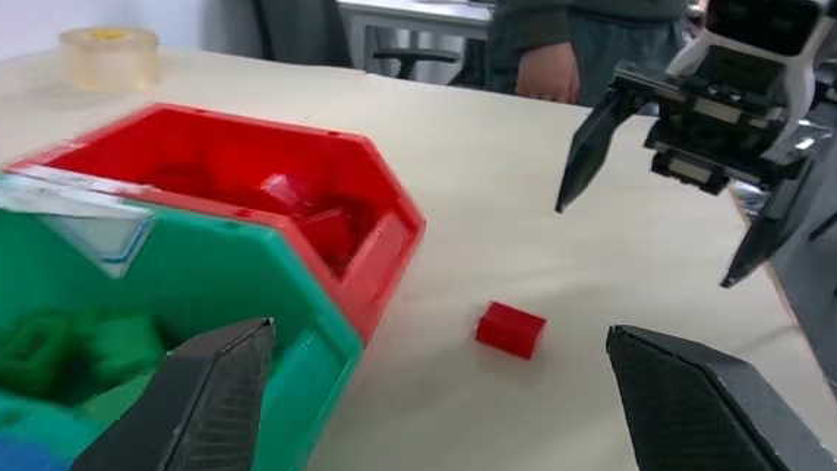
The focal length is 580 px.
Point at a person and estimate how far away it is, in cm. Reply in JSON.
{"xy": [599, 12], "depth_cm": 89.5}
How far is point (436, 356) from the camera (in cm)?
29.6
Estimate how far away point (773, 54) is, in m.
0.242
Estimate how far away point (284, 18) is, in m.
1.059
